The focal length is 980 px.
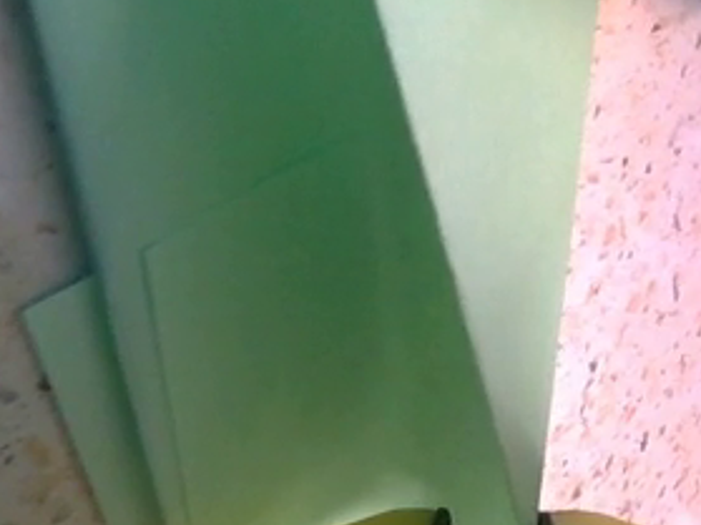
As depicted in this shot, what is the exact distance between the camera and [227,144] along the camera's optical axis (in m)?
0.079

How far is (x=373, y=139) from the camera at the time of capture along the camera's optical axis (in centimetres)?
8.8

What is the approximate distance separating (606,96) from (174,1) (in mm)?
77

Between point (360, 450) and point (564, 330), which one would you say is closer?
point (360, 450)

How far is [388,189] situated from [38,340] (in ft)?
0.108

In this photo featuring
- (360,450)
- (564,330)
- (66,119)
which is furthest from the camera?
(564,330)

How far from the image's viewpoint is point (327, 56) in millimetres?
79

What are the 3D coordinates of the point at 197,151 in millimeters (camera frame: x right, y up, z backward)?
(-12, 9, -78)

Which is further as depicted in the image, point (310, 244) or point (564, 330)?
point (564, 330)

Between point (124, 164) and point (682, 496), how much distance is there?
165mm

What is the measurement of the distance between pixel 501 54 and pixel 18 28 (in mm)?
34

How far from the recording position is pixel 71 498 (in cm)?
8.5

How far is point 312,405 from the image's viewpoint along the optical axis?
0.322 feet

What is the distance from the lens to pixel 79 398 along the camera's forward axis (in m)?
0.082

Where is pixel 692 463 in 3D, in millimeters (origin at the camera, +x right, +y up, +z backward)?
(73, -43, -204)

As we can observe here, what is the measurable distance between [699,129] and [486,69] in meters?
0.097

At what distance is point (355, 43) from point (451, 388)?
40 mm

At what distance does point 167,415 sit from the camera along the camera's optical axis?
88 millimetres

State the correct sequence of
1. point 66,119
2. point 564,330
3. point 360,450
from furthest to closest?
1. point 564,330
2. point 360,450
3. point 66,119

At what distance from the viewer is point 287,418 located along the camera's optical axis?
0.316ft

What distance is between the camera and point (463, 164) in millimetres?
76

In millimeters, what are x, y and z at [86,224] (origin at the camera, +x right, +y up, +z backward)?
(-20, 3, -77)
